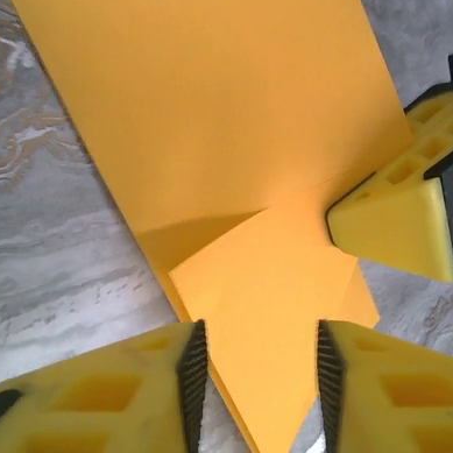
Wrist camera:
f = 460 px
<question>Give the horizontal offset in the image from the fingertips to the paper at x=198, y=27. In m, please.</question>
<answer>left by 0.018 m</answer>
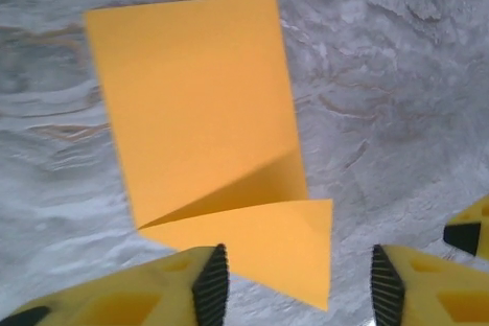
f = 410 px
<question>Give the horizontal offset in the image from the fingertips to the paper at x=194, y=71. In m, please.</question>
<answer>left by 0.051 m</answer>
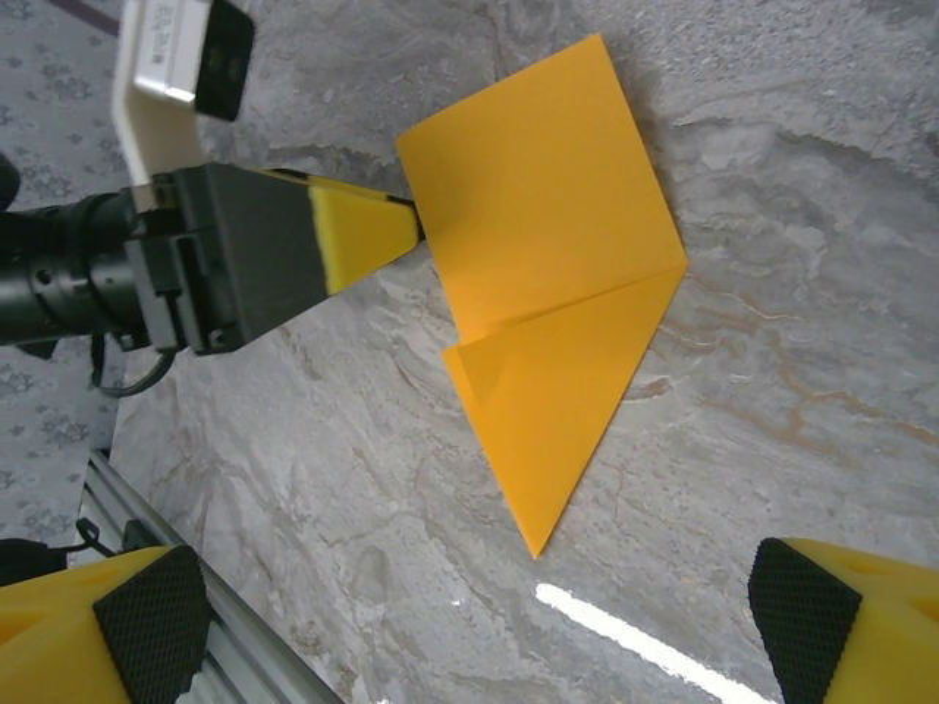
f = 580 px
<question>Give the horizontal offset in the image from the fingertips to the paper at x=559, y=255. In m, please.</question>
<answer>right by 0.034 m</answer>
